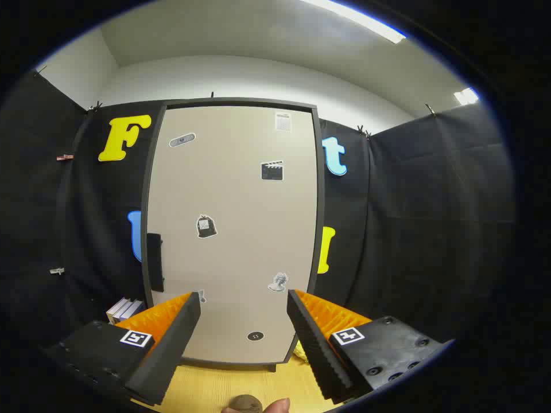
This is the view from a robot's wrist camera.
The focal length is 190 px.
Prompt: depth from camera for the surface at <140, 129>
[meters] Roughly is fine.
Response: 0.73 meters

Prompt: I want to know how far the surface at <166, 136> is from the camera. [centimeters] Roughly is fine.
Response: 35 centimeters

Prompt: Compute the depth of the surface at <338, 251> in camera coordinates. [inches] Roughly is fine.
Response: 42 inches

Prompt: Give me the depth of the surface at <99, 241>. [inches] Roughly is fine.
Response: 23 inches

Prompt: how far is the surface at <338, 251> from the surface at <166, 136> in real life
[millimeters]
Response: 1081 millimeters

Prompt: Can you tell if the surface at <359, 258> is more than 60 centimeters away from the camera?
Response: yes

